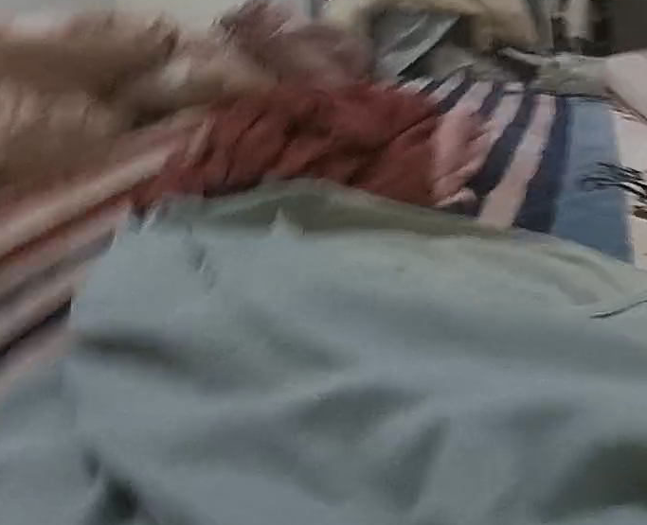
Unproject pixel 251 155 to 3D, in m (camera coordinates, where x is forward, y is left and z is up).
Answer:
(0.521, 0.061, 0.098)

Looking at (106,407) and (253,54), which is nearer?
(106,407)

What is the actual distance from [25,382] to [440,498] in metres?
0.212

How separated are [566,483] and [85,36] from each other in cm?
100.7

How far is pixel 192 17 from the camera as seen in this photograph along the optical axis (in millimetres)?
3340

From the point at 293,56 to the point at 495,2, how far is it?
1.065 m

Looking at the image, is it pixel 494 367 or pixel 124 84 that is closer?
pixel 494 367

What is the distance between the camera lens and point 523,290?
1.068 feet

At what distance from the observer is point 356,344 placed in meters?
0.272

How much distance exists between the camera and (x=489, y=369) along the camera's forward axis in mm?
245

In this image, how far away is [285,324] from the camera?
28.2 cm

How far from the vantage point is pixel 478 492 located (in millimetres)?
186

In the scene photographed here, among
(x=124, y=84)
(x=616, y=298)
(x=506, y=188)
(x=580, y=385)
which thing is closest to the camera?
(x=580, y=385)

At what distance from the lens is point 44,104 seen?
799 millimetres

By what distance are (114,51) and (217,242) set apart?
0.767 m

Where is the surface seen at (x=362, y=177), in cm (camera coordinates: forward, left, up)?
(48.8, -3.4, 7.2)

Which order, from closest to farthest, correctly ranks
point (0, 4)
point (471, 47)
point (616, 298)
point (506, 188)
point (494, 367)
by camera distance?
point (494, 367), point (616, 298), point (506, 188), point (471, 47), point (0, 4)

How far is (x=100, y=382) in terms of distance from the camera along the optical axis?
0.781 ft

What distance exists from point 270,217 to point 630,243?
0.285m

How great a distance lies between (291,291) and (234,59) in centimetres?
93.5

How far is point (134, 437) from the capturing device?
0.205 metres

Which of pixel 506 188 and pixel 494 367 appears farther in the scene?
pixel 506 188

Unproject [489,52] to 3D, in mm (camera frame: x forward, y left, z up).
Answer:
(1885, -591, 749)
